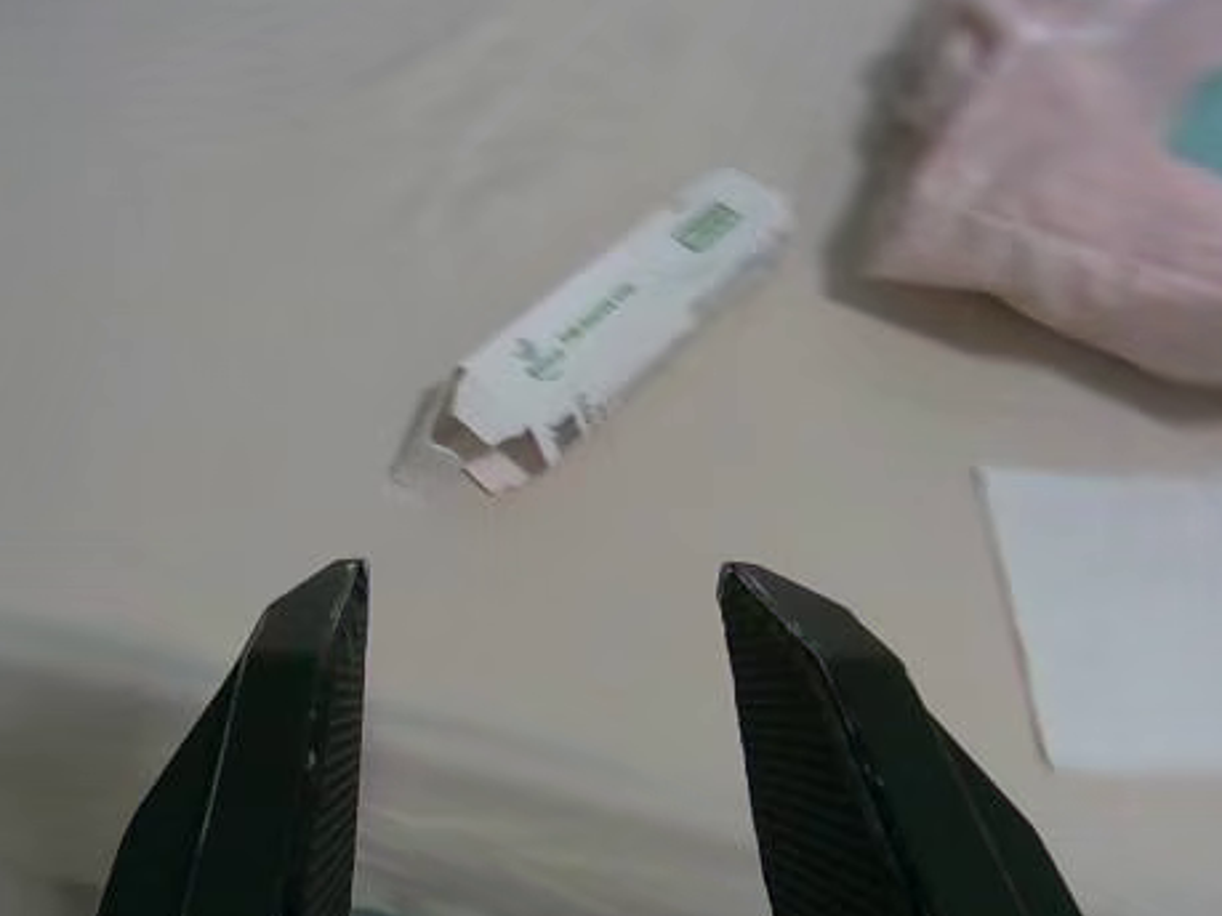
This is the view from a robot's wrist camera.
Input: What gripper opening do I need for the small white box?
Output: 4.2cm.
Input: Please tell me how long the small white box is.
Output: 16.2cm.
